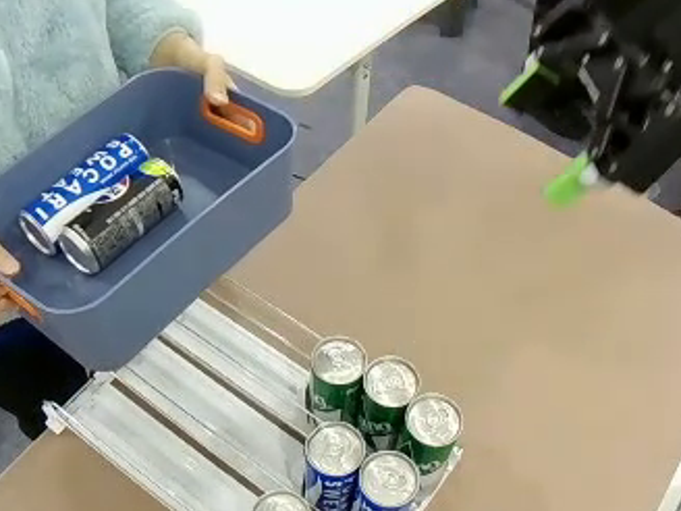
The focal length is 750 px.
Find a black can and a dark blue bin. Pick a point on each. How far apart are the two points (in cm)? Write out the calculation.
Black can: pixel (100, 235), depth ≈ 63.6 cm
Dark blue bin: pixel (104, 314), depth ≈ 56.4 cm
Offset across the image ≈ 7.6 cm
Depth offset = 63.6 - 56.4 = 7.2 cm
Distance = √(offset across the image² + depth offset²) = √(7.6² + 7.2²) = 10.5 cm
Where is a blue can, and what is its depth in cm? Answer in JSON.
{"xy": [119, 158], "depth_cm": 68.2}
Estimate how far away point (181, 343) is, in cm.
85.2
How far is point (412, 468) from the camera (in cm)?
62.5
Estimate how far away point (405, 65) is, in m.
2.586
